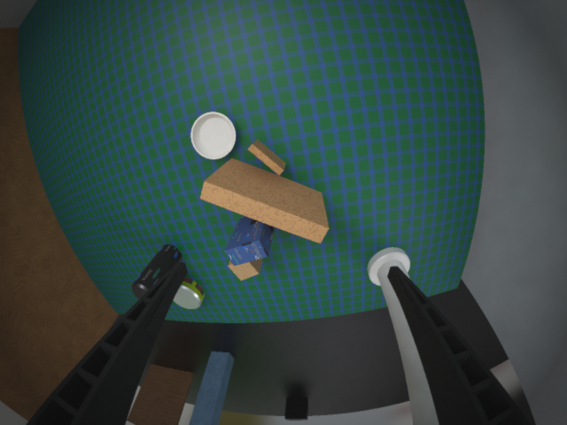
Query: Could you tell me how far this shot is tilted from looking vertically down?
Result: 27°
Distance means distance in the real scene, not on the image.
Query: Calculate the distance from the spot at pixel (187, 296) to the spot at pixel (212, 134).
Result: 36.0 centimetres
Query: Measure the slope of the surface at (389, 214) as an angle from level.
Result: 0°
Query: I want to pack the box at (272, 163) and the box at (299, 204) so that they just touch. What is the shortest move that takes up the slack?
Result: 1.4 centimetres
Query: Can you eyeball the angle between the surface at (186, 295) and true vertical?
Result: 89°
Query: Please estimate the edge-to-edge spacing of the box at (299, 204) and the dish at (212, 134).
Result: 0.9 centimetres
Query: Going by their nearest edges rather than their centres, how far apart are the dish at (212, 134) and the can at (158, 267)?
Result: 21.7 centimetres
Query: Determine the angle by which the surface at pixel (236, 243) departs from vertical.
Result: 1°
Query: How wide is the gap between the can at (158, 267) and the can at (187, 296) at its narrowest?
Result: 4.0 centimetres
